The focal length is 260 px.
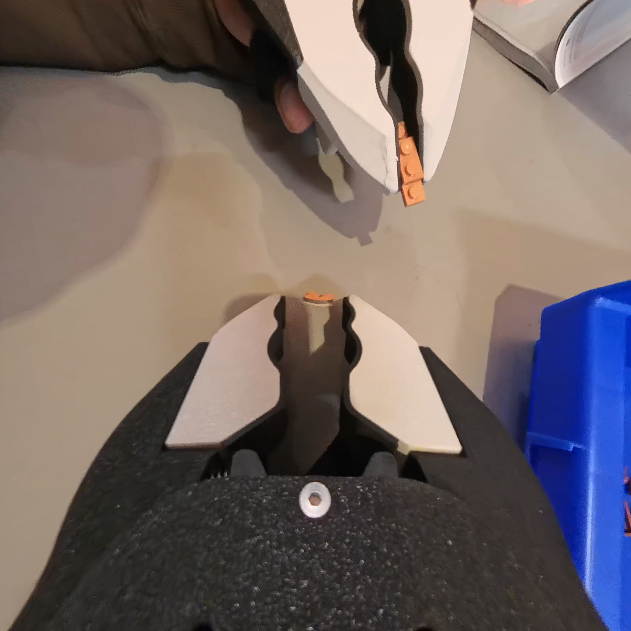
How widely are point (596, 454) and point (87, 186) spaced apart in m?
0.30

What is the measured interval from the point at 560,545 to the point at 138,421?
0.09m

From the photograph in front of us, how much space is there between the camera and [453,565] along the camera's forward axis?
42 millimetres

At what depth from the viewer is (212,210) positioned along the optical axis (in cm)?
17.3

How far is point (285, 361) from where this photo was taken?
152 mm

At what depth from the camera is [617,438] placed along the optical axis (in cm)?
9.7

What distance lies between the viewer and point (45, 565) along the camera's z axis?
12.6 centimetres

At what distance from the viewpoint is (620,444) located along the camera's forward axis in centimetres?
9.7

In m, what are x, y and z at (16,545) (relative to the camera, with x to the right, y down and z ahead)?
(-0.144, 0.111, 0.128)

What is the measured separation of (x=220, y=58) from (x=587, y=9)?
0.790ft

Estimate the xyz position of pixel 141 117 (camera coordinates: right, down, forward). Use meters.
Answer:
(-0.123, -0.141, 0.188)

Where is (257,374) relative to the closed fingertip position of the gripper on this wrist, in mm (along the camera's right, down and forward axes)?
(-17, 27, -63)

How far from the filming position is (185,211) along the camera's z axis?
17.2 centimetres

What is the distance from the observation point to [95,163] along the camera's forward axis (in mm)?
178

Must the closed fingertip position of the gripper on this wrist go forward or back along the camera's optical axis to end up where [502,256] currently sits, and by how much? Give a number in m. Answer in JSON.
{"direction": "forward", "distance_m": 0.025}

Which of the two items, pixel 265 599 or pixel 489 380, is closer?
pixel 265 599

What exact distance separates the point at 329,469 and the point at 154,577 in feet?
0.37

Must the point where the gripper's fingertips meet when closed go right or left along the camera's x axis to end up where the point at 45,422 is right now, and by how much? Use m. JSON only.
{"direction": "left", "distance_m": 0.143}

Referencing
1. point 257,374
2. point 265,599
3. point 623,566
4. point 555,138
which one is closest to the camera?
point 265,599

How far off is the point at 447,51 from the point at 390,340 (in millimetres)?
105

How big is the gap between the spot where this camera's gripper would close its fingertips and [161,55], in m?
0.21

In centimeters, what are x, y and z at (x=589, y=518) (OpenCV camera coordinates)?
(9.4, 6.9, 9.0)

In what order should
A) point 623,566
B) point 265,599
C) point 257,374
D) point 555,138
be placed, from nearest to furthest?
point 265,599
point 257,374
point 623,566
point 555,138

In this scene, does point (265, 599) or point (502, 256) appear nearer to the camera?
point (265, 599)

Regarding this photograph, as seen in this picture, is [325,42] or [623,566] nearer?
[325,42]

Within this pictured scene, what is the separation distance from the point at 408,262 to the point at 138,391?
0.575ft

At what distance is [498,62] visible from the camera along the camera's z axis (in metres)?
0.21
